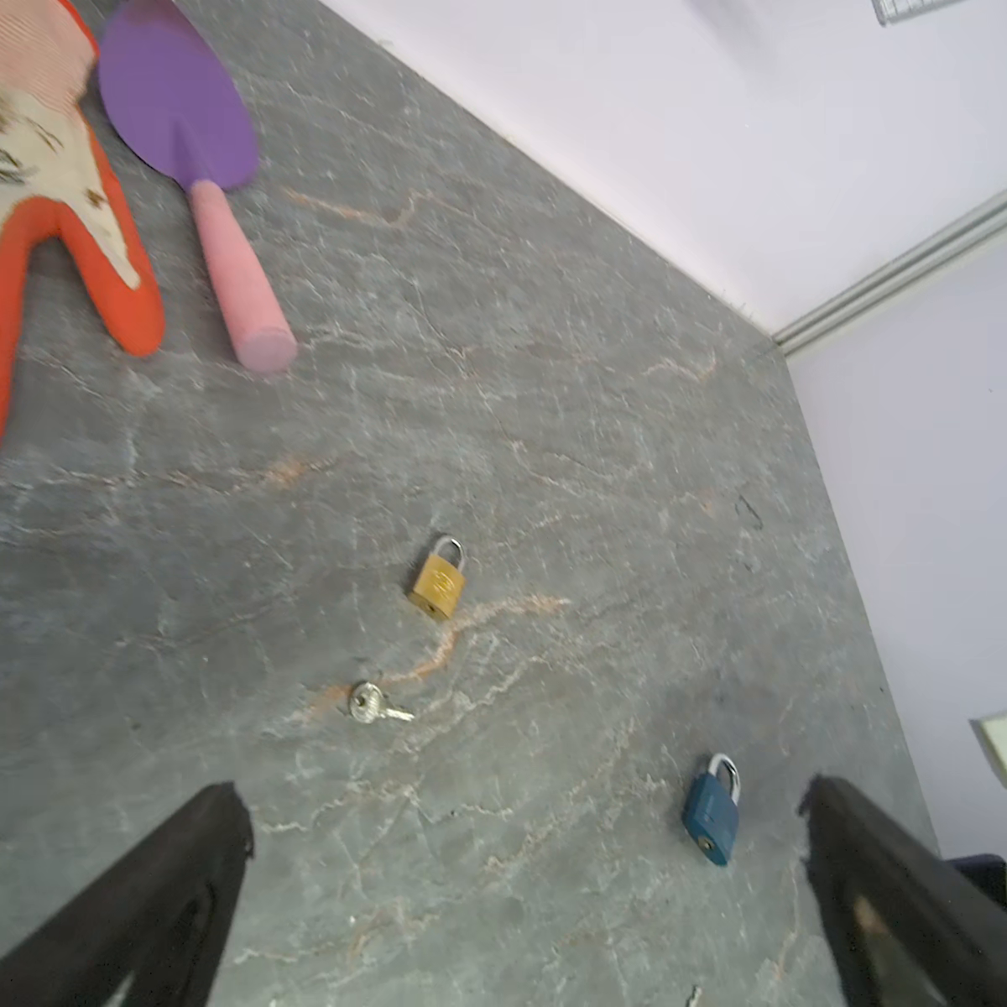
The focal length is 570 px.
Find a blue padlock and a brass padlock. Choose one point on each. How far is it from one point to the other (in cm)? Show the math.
Blue padlock: at (713, 799), depth ~ 36.5 cm
Brass padlock: at (439, 581), depth ~ 29.4 cm
Gap in the image plane ~ 21.9 cm
Depth gap = 36.5 - 29.4 = 7.1 cm
Straight-line distance = sqrt(gap in the image plane**2 + depth gap**2) = sqrt(21.9**2 + 7.1**2) = 23.0 cm
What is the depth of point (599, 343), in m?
0.501
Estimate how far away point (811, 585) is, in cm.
60.9
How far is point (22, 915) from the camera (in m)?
0.170
